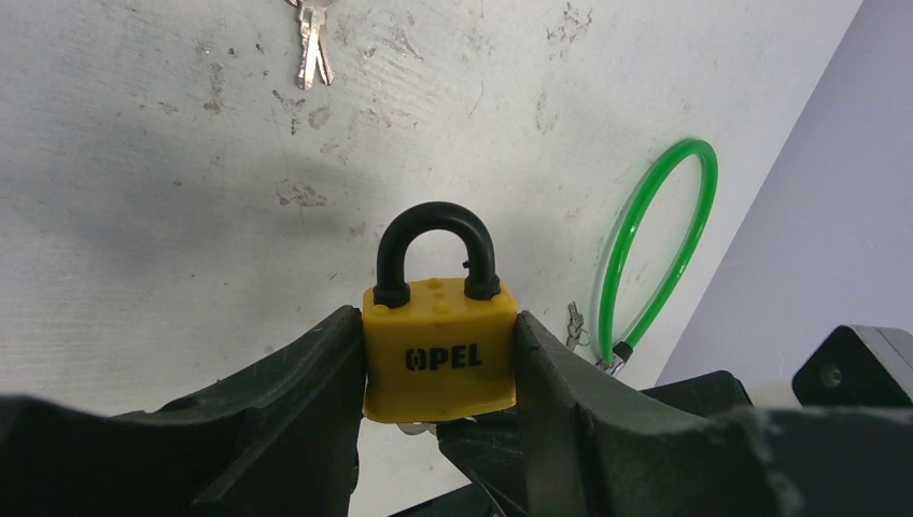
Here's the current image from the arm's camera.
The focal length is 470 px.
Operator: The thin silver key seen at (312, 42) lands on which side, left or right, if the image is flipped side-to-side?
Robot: right
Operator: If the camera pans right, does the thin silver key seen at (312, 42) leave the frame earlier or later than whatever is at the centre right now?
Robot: earlier
